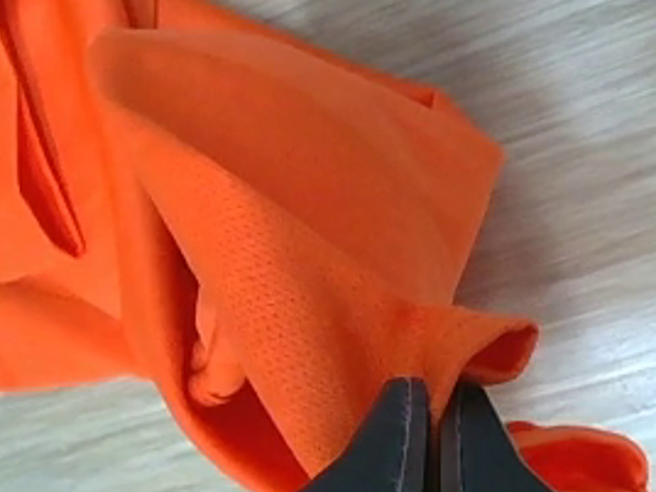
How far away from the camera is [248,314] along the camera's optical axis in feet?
0.504

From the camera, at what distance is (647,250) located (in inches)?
10.93

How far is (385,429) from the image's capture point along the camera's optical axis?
116mm

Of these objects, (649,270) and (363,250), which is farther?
(649,270)

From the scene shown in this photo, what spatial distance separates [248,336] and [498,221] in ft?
0.512

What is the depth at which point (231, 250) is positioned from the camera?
0.156 metres

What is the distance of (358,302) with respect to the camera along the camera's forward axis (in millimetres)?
155

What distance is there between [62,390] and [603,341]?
20.1 cm

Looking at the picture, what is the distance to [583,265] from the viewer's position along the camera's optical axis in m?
0.286

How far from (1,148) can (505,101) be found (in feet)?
0.538

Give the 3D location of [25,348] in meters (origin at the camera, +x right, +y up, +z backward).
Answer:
(-0.107, -0.037, -0.358)

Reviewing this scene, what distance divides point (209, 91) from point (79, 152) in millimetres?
156

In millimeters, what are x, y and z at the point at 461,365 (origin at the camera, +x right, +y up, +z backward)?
(20, -18, -138)

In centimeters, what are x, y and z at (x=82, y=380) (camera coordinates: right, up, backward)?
(-8.7, -4.9, -35.7)

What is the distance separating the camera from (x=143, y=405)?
1.169 feet

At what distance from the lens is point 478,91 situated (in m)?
0.286

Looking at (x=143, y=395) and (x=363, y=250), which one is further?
(x=143, y=395)

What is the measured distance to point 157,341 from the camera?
0.290 m

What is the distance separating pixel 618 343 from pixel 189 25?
165 millimetres

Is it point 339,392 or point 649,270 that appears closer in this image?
point 339,392

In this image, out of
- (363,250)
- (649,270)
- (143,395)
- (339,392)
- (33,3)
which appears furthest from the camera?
(143,395)

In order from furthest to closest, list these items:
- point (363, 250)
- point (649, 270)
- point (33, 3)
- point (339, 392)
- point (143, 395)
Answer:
1. point (143, 395)
2. point (33, 3)
3. point (649, 270)
4. point (363, 250)
5. point (339, 392)

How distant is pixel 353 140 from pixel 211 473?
0.201 metres
